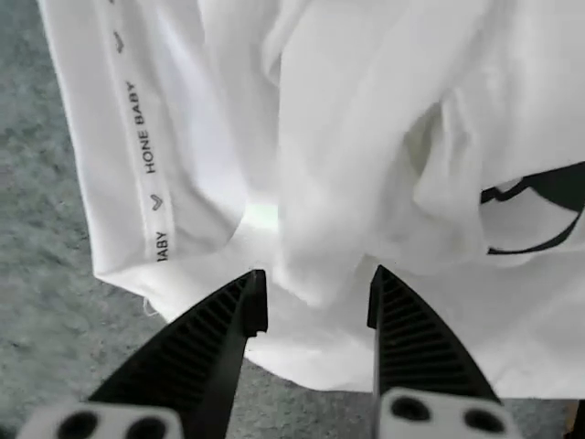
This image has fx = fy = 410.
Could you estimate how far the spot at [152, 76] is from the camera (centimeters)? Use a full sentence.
The spot at [152, 76] sits 13.5 centimeters from the camera.
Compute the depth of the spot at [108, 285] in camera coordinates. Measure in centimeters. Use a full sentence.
Along the camera's viewing axis, the spot at [108, 285] is 17.7 centimeters out.
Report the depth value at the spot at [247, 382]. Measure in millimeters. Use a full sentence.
From where the picture was taken, the spot at [247, 382] is about 197 millimeters away.
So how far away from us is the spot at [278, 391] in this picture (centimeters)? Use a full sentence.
The spot at [278, 391] lies at roughly 19.9 centimeters from the camera.
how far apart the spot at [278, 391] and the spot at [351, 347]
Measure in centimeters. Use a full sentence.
The distance from the spot at [278, 391] to the spot at [351, 347] is 6.4 centimeters.
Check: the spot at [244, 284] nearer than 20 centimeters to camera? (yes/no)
yes
